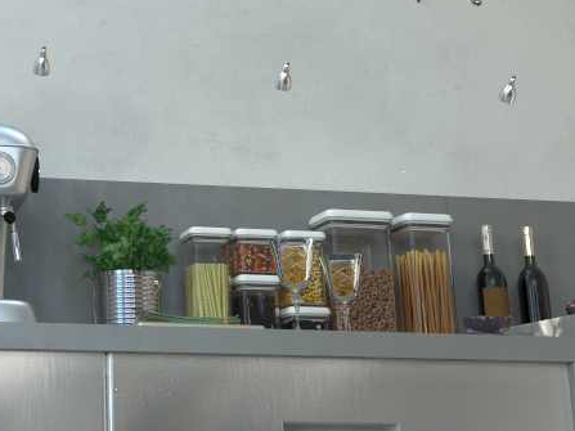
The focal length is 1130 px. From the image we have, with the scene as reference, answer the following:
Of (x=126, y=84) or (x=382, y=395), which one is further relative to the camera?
(x=126, y=84)

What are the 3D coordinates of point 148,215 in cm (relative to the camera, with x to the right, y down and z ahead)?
(-34, 0, 280)

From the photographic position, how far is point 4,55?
9.03 feet

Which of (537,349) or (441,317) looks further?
(441,317)

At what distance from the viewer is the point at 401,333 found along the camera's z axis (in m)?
2.35

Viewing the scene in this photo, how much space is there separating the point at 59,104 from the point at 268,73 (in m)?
0.57

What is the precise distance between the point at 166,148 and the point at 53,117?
0.30 m

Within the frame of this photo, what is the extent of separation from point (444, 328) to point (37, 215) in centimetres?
102

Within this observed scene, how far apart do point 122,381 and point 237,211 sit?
836 mm

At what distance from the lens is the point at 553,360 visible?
2.47 m

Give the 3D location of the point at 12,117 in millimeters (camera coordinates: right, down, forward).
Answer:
(-669, -244, 2727)

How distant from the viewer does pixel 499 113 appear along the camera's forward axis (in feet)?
10.6

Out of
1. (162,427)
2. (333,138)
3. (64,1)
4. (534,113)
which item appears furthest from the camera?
(534,113)

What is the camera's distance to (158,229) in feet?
8.46

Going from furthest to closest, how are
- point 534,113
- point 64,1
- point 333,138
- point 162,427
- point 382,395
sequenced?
point 534,113, point 333,138, point 64,1, point 382,395, point 162,427

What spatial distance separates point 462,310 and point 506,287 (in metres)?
0.12

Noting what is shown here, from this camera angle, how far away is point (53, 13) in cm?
283

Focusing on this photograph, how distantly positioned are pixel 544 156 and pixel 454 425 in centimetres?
111

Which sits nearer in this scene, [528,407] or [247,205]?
[528,407]

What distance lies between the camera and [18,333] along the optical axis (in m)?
2.06

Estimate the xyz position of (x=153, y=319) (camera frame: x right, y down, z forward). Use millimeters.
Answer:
(-275, 216, 2335)

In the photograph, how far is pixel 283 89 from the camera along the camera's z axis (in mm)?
2681

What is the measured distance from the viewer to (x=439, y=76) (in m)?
3.20
